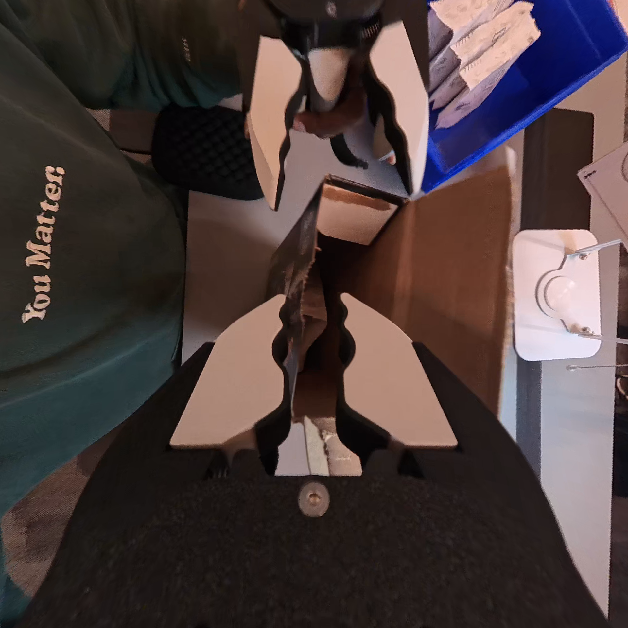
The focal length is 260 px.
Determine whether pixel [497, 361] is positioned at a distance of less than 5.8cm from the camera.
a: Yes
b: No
b
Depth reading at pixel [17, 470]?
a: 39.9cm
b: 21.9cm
b
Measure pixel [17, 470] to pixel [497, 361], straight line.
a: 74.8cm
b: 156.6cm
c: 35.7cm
c
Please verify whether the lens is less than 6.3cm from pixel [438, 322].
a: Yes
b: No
b
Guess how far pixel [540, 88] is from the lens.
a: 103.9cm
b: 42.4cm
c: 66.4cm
b
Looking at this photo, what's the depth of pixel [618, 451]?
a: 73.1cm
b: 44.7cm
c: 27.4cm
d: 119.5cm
d
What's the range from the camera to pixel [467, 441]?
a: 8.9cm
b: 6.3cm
b
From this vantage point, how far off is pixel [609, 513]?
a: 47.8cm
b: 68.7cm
a
